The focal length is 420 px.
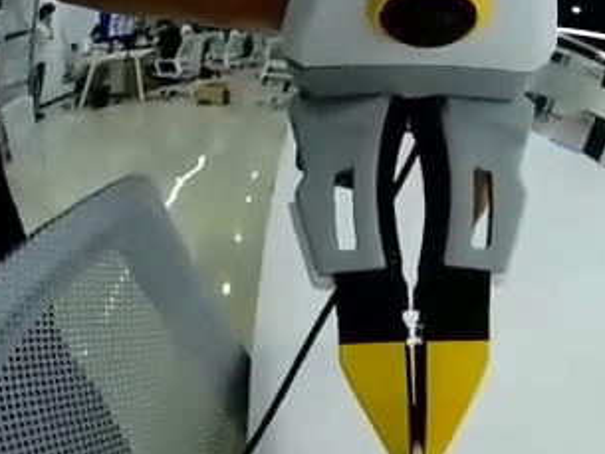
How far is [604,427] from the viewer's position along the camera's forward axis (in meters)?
0.250

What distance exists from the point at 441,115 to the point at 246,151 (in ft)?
10.839

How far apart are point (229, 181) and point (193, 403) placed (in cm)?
258.1

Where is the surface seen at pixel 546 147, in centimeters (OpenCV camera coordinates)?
(86.4, -33.8, 135.0)

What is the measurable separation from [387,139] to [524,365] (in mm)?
286

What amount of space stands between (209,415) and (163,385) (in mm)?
42

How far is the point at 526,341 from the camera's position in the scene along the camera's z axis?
348 mm

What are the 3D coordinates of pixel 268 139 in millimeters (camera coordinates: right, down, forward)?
(-317, -761, 3613)

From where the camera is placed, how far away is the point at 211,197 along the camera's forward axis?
2.539 m

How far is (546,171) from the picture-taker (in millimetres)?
1004

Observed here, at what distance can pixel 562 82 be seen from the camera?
4127mm

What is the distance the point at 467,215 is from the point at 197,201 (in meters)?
2.465

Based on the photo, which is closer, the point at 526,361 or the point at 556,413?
the point at 556,413

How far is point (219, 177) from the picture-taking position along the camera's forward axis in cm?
281.3

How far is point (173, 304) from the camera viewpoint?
275 mm

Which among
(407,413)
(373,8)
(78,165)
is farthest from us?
(78,165)

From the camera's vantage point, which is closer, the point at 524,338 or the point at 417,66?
the point at 417,66

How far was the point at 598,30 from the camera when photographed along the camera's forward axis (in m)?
3.781

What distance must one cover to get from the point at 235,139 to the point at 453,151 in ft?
11.921

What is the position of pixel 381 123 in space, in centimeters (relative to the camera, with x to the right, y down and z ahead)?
(2.5, -3.5, 13.7)

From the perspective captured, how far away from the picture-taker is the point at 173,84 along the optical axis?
5114 mm

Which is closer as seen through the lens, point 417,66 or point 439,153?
point 417,66

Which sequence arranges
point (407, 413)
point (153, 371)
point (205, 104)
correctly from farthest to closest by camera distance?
point (205, 104)
point (153, 371)
point (407, 413)
